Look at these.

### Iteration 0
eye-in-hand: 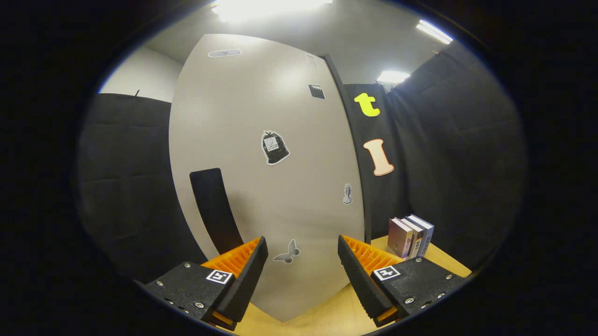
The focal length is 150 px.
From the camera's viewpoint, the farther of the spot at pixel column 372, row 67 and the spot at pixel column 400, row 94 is the spot at pixel column 372, row 67.
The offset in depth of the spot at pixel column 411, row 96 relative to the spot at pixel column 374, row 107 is -33.4 cm.

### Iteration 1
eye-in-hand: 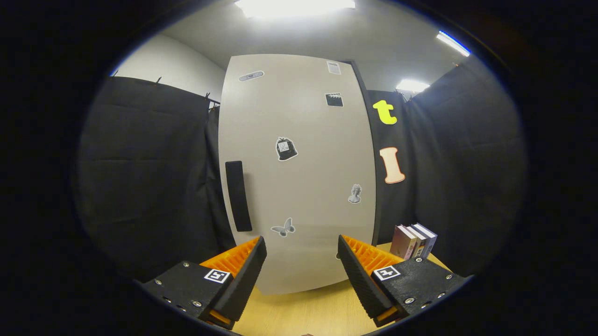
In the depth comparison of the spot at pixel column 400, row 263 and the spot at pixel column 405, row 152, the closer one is the spot at pixel column 400, row 263.
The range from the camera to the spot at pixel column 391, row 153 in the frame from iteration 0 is 108.3 cm.
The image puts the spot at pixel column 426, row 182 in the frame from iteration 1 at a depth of 88.1 cm.

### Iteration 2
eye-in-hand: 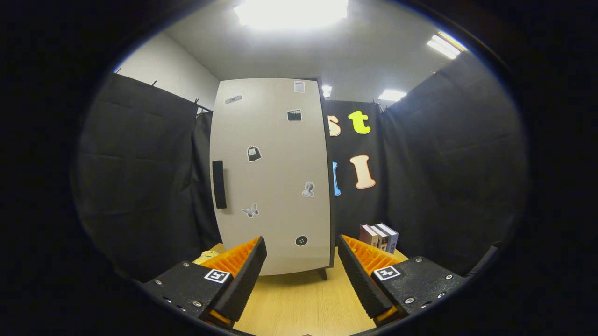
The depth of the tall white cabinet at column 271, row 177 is 40.9 cm.
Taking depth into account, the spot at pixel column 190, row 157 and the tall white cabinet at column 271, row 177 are 109.6 cm apart.
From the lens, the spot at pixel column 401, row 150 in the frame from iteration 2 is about 107.0 cm away.
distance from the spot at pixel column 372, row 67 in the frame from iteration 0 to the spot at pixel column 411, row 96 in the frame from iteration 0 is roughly 152.5 cm
